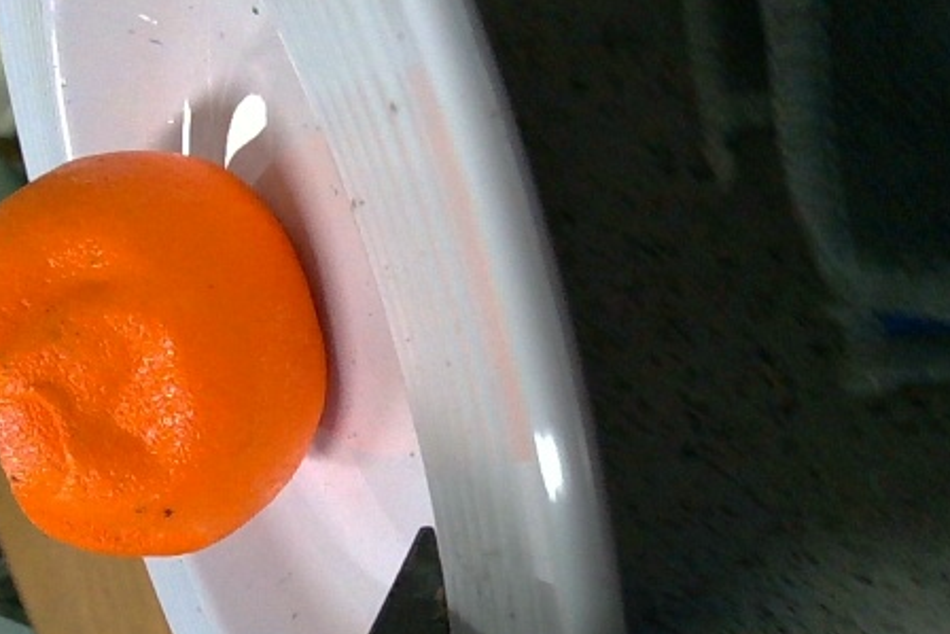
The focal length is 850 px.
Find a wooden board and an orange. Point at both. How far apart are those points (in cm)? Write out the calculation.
Wooden board: at (96, 615), depth ≈ 43.5 cm
Orange: at (143, 329), depth ≈ 13.4 cm
Offset in the image plane ≈ 17.6 cm
Depth offset = 43.5 - 13.4 = 30.1 cm
Total distance = √(offset in the image plane² + depth offset²) = √(17.6² + 30.1²) = 34.9 cm
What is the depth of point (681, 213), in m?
0.131
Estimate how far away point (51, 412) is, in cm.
13.4
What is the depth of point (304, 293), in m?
0.156
